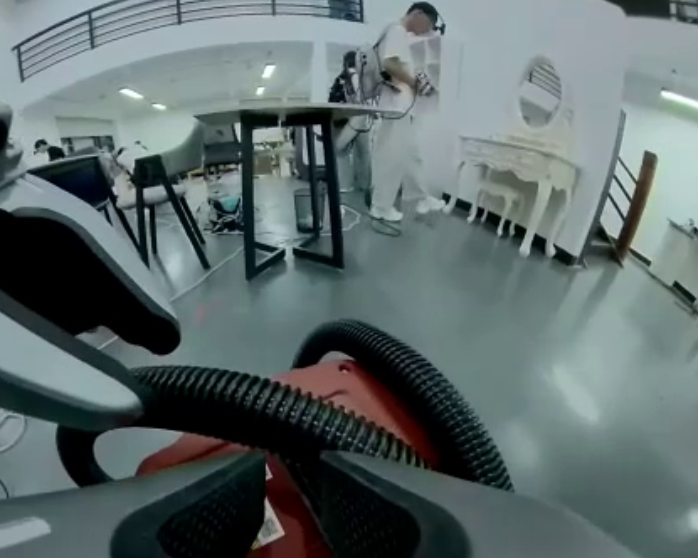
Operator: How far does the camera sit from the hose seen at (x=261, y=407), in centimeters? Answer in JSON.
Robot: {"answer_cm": 10.5}
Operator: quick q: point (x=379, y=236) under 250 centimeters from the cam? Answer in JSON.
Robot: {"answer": true}
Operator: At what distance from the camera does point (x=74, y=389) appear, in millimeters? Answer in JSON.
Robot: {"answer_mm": 43}
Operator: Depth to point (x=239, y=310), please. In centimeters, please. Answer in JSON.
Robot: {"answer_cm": 99.0}
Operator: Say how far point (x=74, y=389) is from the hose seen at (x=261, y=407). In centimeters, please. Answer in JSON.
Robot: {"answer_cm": 7.9}
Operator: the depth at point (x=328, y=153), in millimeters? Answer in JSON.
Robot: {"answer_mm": 1100}
